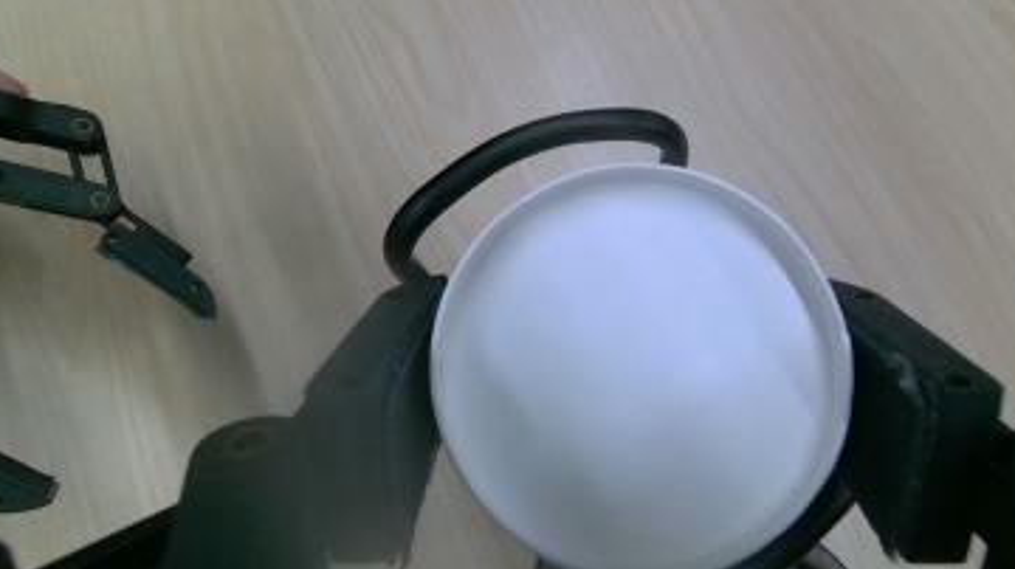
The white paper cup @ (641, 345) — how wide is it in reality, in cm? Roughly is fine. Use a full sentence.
The breadth of the white paper cup @ (641, 345) is about 5 cm.
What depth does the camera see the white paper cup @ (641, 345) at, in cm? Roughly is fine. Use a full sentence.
The camera sees the white paper cup @ (641, 345) at a depth of 8 cm.
